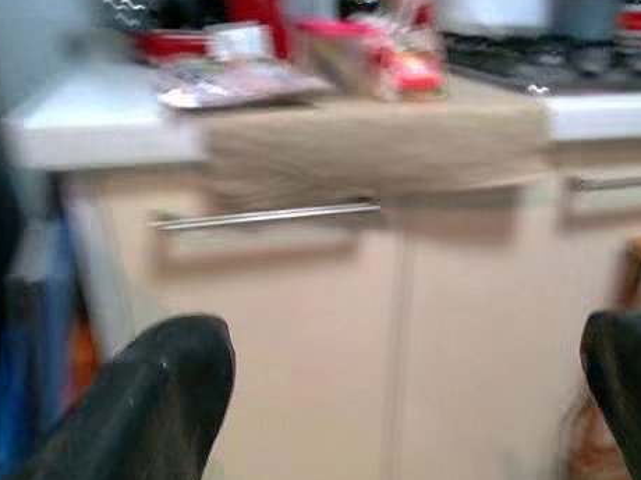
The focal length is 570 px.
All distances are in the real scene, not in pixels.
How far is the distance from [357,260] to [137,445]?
523 millimetres

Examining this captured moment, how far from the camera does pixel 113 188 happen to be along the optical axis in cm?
49.3

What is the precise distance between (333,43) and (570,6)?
565 mm

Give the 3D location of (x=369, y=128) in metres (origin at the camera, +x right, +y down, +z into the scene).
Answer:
(0.044, -0.097, 0.506)

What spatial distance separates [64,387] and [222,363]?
1.377 ft

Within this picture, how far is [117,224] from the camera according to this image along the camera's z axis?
0.51 metres

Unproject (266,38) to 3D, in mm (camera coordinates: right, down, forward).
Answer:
(-73, -281, 821)

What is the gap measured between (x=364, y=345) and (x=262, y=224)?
0.19m

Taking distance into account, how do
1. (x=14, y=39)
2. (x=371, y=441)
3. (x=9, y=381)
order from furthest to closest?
(x=14, y=39) → (x=371, y=441) → (x=9, y=381)

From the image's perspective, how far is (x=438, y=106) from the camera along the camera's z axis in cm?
53.0

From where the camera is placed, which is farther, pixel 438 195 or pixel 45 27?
pixel 45 27

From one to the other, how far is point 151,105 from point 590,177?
0.46 m

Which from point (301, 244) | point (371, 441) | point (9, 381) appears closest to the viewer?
point (9, 381)

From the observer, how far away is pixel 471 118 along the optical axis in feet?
1.73

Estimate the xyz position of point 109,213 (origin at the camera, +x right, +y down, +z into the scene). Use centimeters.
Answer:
(-17.8, -2.1, 50.0)

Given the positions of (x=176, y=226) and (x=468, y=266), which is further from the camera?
(x=468, y=266)

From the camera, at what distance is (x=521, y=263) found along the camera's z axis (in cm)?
64.4

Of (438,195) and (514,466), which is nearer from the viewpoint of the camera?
(438,195)

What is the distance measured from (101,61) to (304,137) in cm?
48.7

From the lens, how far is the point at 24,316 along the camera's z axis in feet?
1.35

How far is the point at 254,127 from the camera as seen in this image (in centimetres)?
48.3

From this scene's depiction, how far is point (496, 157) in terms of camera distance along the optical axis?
0.55 meters

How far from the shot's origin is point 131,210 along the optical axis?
50.3 cm
